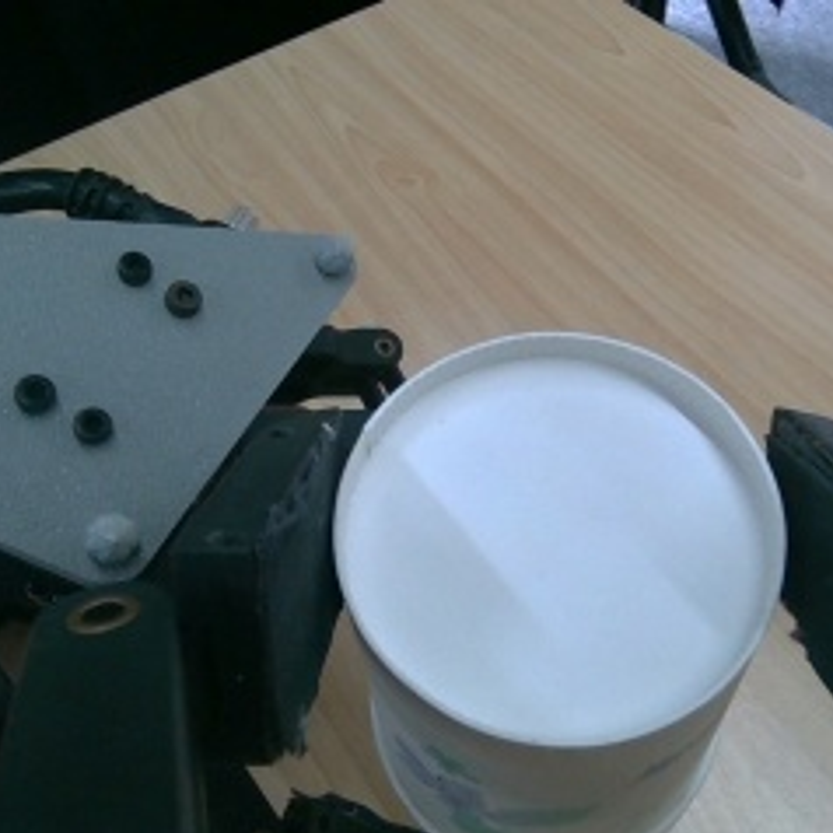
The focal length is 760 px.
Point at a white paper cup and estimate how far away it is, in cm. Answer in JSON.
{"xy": [558, 512], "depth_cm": 8.8}
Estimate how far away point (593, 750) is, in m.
0.07
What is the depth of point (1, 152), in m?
1.13
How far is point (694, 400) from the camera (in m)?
0.09
